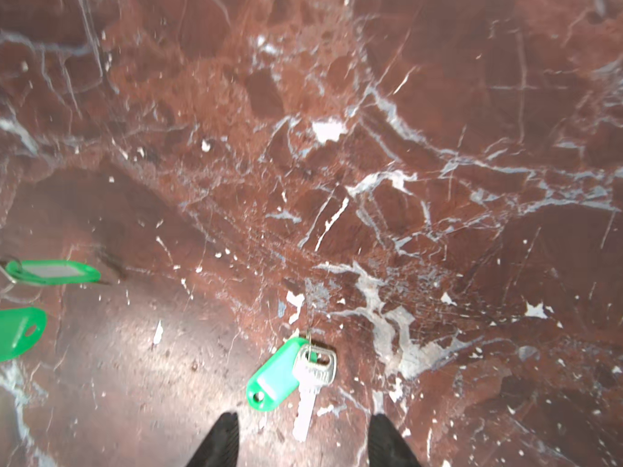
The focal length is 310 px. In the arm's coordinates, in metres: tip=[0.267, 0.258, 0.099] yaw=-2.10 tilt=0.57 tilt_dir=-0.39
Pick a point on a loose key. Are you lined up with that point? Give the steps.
Loose key: at (282, 373)
Going straight down, the gripper lands at: (308, 357)
Gap right in the picture: about -0.016 m
Gap up in the picture: about -0.010 m
Picture right, in the arm's axes = (cos(yaw), sin(yaw)) = (cos(-2.10), sin(-2.10)) = (-0.505, -0.863)
Picture up, in the arm's axes = (-sin(yaw), cos(yaw)) = (0.863, -0.505)
Move = gap right * picture right + gap up * picture up = -0.016 * (-0.505, -0.863) + (-0.010) * (0.863, -0.505) = (-0.001, 0.019) m
Goal = tip + move = (0.267, 0.258) + (-0.001, 0.019) = (0.266, 0.277) m
Distance to move = sqrt((-0.001)^2 + 0.019^2) = 0.019 m
Lined up (within 0.02 m)? 0.019 < 0.02, so yes
